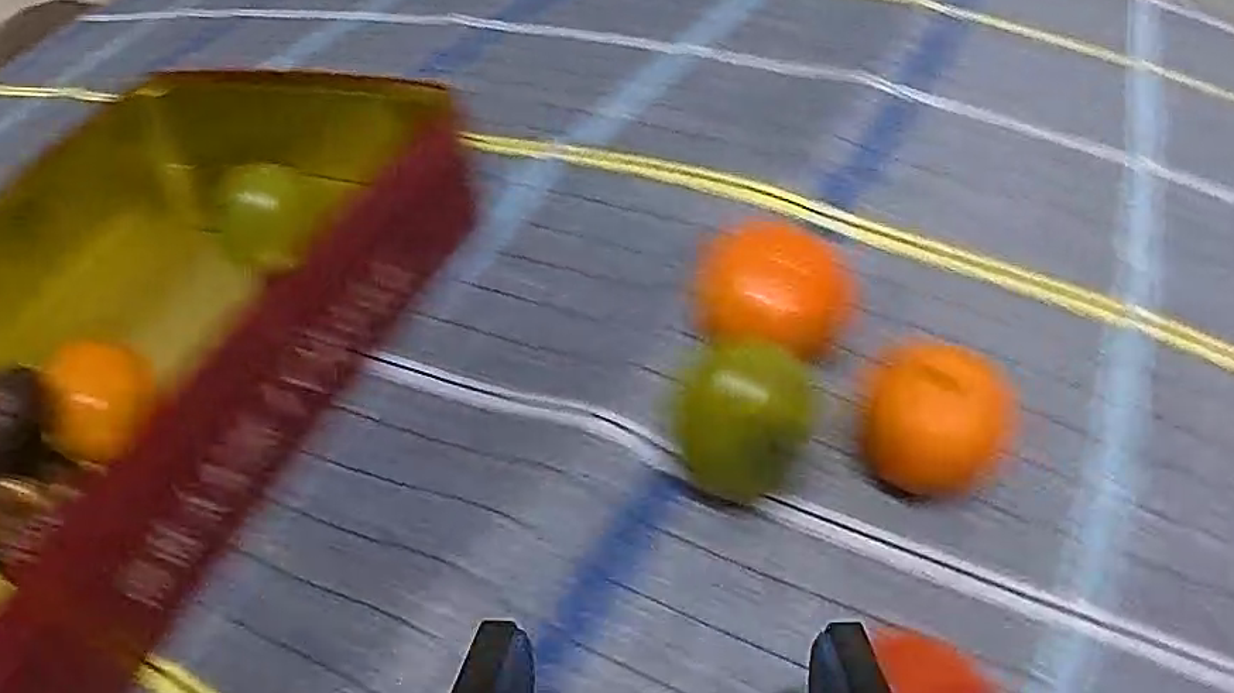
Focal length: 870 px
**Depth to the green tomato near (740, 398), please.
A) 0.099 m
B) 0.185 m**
B

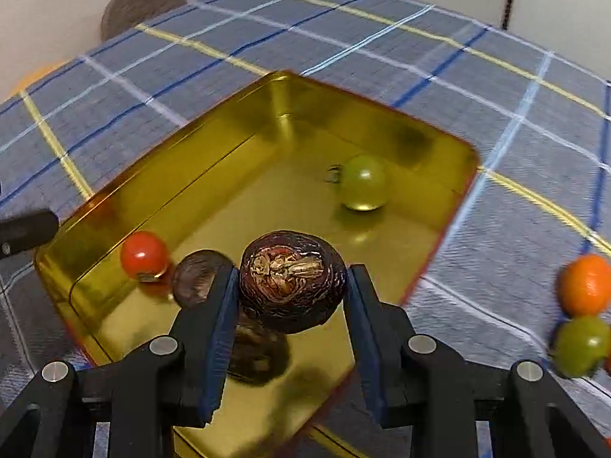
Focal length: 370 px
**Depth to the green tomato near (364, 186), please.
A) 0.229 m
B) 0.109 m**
A

